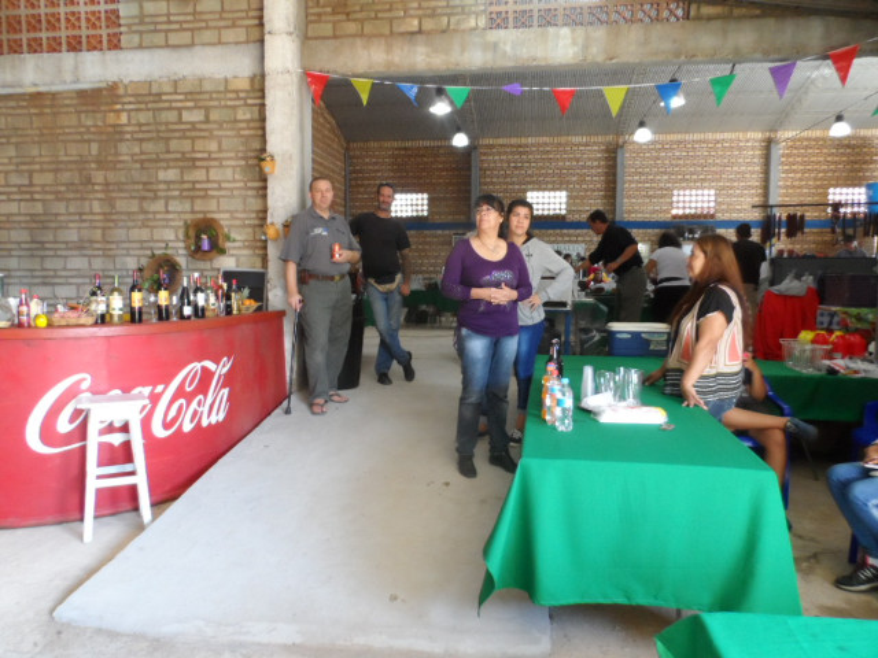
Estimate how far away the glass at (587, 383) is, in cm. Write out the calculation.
Opposite edges: (588, 365), (588, 397)
Real span ≈ 17.0 cm
Apparent span = 397 − 365 = 32 px
Focal length ≈ 610 px
Depth = focal length × real span ÷ apparent span = 610 × 17.0 ÷ 32 = 324.1 cm
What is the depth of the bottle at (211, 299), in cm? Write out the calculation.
Opposite edges: (212, 277), (211, 317)
Real span ≈ 27.5 cm
Apparent span = √((212 − 211)² + (317 − 277)²) = 40 px
Depth = focal length × real span ÷ apparent span = 610 × 27.5 ÷ 40 = 419.4 cm
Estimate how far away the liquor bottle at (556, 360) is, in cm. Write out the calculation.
Opposite edges: (555, 337), (559, 377)
Real span ≈ 22.2 cm
Apparent span = √((559 − 555)² + (377 − 337)²) = 40 px
Depth = focal length × real span ÷ apparent span = 610 × 22.2 ÷ 40 = 338.6 cm
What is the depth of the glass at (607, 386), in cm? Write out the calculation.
Opposite edges: (610, 370), (612, 402)
Real span ≈ 16.3 cm
Apparent span = √((612 − 610)² + (402 − 370)²) = 32 px
Depth = focal length × real span ÷ apparent span = 610 × 16.3 ÷ 32 = 310.7 cm
